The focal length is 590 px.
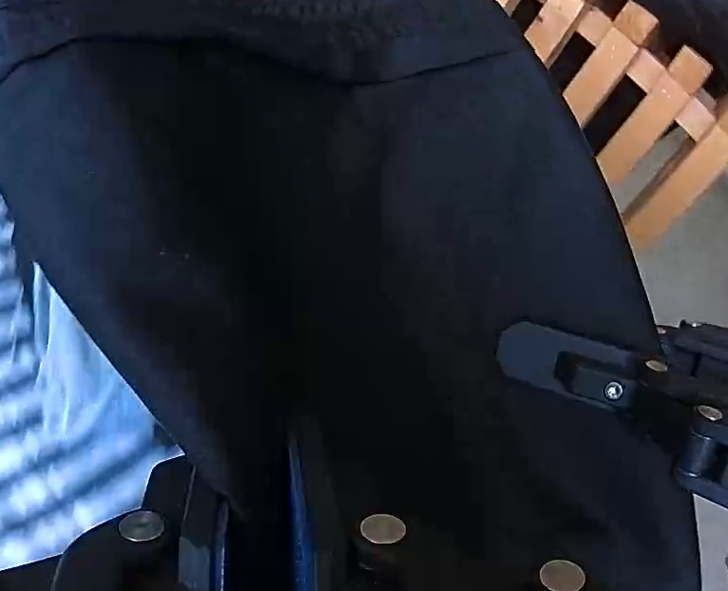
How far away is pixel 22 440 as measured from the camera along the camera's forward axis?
24.3 cm

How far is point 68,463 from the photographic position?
0.25 m

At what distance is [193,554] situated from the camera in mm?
78

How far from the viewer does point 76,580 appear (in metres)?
0.06

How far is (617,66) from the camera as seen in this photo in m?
0.40

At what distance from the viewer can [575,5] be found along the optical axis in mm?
374

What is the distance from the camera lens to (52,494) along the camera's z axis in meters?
0.24

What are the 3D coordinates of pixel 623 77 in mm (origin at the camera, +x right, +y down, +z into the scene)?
(213, -168, 415)

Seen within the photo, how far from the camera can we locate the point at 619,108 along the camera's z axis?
0.44 m

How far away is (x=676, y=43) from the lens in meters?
0.38
